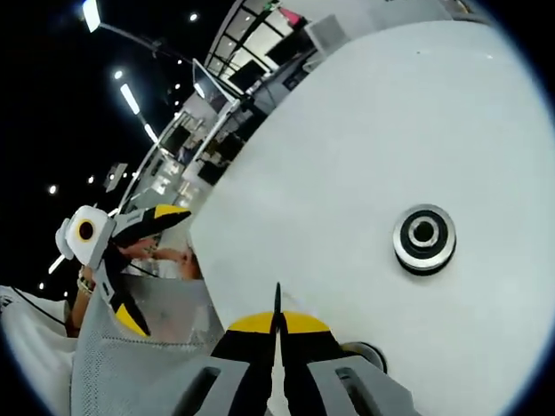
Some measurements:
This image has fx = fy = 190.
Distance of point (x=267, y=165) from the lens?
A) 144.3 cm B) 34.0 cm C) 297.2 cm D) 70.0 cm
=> B
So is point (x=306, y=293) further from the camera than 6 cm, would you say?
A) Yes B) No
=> A
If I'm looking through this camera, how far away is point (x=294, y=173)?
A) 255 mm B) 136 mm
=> A
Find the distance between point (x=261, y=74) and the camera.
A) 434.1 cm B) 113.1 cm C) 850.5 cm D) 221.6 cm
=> D
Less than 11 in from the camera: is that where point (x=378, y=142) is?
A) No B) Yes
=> B
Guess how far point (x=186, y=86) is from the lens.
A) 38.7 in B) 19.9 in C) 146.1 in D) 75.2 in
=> C
